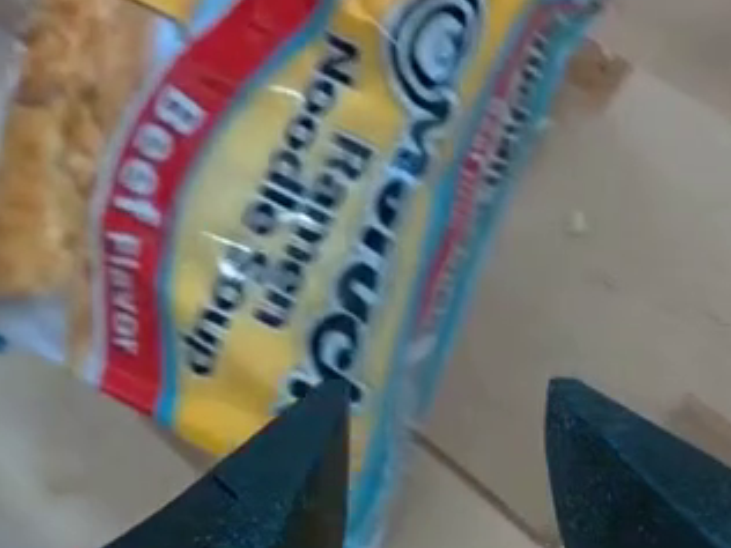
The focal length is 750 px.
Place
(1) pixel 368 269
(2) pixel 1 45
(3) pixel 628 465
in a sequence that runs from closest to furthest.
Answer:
1. (3) pixel 628 465
2. (1) pixel 368 269
3. (2) pixel 1 45

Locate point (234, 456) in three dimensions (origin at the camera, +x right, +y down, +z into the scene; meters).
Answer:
(-0.014, 0.019, 0.080)

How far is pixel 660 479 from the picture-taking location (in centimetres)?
7.4

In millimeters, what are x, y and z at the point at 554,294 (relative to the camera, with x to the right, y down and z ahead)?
(39, 4, 153)

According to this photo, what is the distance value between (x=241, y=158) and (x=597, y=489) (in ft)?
0.295

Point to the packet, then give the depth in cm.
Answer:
(294, 158), 14.0 cm

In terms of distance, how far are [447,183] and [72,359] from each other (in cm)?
8.6

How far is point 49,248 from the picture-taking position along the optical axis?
0.158 metres

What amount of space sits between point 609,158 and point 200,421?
0.096 m

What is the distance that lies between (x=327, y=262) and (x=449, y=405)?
0.152 feet

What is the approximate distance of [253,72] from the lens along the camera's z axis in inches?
5.66

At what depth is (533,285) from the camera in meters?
0.154

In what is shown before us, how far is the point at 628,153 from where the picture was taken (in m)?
0.147

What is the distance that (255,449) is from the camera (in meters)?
0.081

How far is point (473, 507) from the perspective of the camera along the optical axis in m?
0.161

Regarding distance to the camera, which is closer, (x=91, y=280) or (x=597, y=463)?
(x=597, y=463)

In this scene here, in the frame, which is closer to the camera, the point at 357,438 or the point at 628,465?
the point at 628,465

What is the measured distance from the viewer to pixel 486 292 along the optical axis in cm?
15.8
